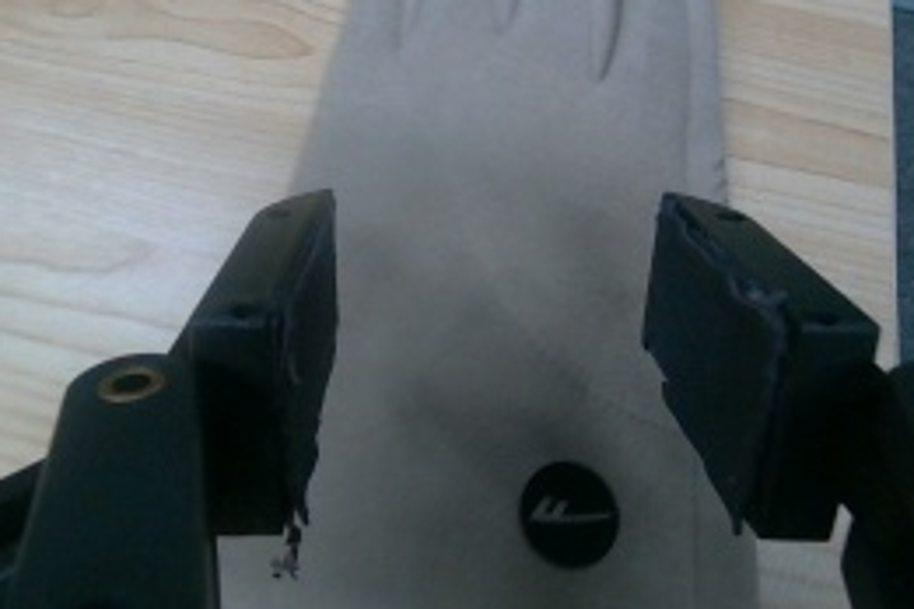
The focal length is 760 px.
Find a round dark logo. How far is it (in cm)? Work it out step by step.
Pixel: (565, 509)
Edge pixels: (520, 514), (618, 514)
Apparent size = 618 − 520 = 98 px
Physical size ≈ 1.5 cm
Depth = focal length × physical size ÷ apparent size = 760 × 1.5 ÷ 98 = 11.6 cm
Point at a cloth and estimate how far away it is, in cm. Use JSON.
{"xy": [520, 117], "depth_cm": 14.7}
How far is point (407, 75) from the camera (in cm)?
15.6
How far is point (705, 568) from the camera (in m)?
0.11
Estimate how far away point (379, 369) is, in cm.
11.3
